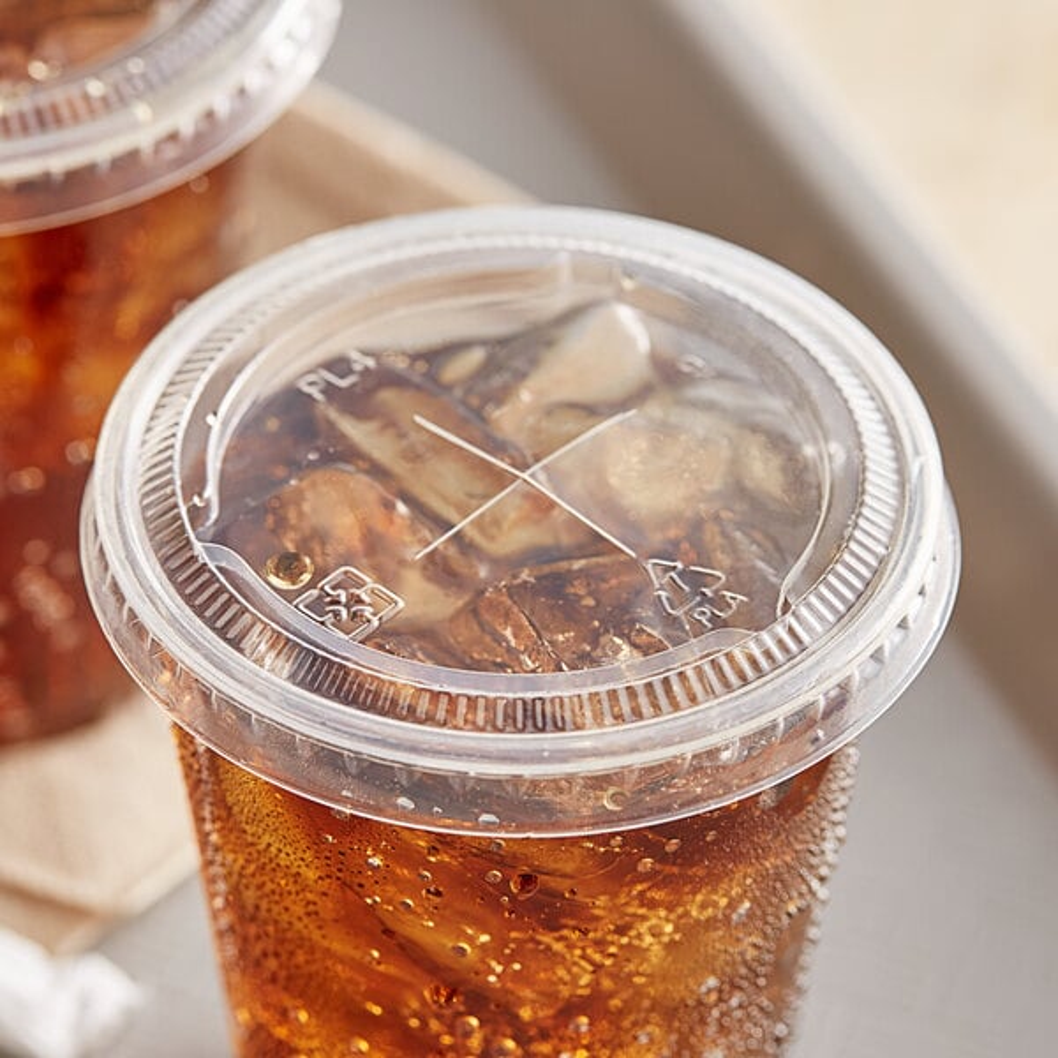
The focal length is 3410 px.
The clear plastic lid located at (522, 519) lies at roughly 39.3 centimetres from the camera.
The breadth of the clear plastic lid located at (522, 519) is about 9.9 centimetres.
